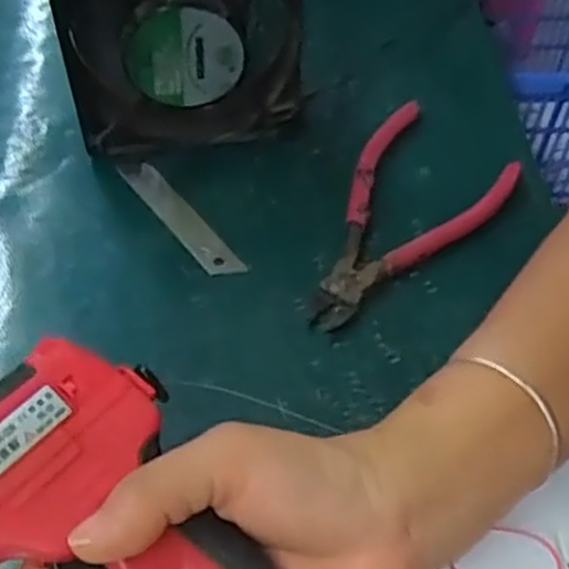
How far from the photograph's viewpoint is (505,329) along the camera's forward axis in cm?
32.1

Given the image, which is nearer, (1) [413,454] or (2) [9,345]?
(1) [413,454]

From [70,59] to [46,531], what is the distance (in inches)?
10.54

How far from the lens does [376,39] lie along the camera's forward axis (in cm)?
70.9

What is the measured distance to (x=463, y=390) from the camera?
0.30 m

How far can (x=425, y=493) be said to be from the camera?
27.4 cm

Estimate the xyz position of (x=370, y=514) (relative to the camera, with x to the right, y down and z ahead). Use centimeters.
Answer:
(2.8, 7.5, 26.8)

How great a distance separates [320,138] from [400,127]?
1.84 inches

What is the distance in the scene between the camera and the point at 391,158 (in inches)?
18.00

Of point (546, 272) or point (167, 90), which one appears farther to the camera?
point (167, 90)

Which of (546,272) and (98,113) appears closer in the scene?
(546,272)

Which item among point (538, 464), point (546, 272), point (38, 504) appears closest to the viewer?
point (38, 504)

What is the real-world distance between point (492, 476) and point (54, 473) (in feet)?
0.49

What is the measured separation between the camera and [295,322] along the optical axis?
39.6 centimetres

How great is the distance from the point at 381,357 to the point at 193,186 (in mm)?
153

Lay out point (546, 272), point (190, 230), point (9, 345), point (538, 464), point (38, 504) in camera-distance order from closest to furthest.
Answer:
point (38, 504) < point (538, 464) < point (546, 272) < point (9, 345) < point (190, 230)

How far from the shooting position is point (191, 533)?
263mm

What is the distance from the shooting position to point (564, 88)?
1014 mm

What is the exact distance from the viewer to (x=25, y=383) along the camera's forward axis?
271 mm

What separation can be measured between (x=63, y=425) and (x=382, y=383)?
0.530 ft

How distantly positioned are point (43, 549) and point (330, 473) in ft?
0.30

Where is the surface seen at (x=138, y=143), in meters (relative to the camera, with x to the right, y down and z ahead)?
(-0.082, -0.080, 0.466)

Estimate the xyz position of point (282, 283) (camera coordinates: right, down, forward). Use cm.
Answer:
(-0.1, 0.0, 41.2)
